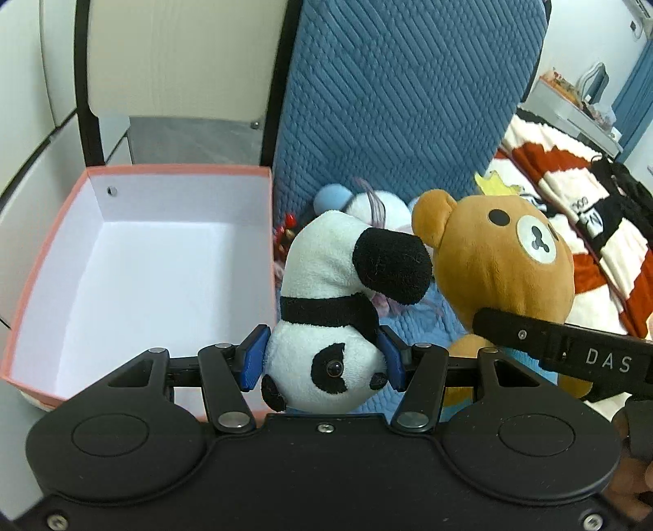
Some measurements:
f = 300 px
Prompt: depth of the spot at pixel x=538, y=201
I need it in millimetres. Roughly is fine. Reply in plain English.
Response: The picture puts the spot at pixel x=538, y=201 at a depth of 488mm.

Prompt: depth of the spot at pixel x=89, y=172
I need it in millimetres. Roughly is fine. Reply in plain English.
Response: The picture puts the spot at pixel x=89, y=172 at a depth of 355mm.

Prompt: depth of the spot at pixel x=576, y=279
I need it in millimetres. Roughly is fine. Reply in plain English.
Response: The picture puts the spot at pixel x=576, y=279 at a depth of 386mm.

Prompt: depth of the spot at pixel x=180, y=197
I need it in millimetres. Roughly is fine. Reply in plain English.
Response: The picture puts the spot at pixel x=180, y=197 at a depth of 438mm.

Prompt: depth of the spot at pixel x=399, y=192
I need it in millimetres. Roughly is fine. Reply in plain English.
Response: The picture puts the spot at pixel x=399, y=192 at a depth of 492mm.

